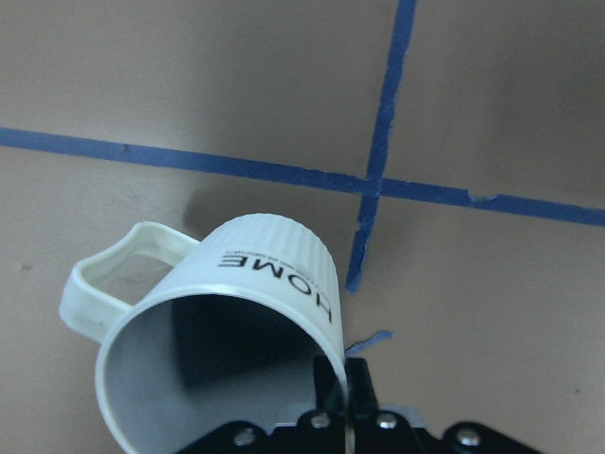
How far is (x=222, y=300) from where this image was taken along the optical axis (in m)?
0.230

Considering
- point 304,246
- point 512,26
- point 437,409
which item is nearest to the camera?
point 304,246

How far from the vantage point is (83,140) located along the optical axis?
0.236 m

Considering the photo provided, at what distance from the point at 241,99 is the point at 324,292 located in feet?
0.404

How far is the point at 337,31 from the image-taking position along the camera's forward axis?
227mm

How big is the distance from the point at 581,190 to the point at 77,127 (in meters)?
0.279

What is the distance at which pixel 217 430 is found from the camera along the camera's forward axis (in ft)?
0.354

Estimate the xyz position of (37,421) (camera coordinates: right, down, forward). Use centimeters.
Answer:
(-16.6, 11.9, 27.0)

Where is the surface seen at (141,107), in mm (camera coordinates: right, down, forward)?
(-87, -65, 233)

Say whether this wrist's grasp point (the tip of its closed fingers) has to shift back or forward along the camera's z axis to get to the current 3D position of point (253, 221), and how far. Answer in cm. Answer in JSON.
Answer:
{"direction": "forward", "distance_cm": 3.7}

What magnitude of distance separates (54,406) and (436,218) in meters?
0.256

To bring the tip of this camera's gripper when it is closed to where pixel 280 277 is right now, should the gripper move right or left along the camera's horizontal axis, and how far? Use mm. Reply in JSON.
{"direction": "left", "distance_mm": 21}

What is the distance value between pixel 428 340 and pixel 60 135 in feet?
0.782

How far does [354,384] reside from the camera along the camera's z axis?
0.136 metres

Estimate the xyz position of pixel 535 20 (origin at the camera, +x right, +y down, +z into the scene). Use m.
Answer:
(0.120, -0.109, 0.227)

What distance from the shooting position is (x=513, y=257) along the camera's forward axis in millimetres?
253

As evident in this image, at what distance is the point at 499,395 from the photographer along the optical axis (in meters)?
0.271

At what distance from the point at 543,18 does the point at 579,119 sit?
0.057 m

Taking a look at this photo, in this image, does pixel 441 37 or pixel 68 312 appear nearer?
pixel 68 312

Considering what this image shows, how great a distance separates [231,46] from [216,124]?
0.040m

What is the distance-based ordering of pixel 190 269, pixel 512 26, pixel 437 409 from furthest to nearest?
pixel 437 409
pixel 512 26
pixel 190 269

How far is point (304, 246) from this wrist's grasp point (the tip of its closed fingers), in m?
0.057

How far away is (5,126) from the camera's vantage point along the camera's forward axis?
23.4 centimetres

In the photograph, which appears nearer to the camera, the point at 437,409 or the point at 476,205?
the point at 476,205

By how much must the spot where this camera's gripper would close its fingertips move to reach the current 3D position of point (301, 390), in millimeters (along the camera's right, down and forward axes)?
(-14, 15, 35)

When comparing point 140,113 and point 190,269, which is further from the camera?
point 140,113

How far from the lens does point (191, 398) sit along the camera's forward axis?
182mm
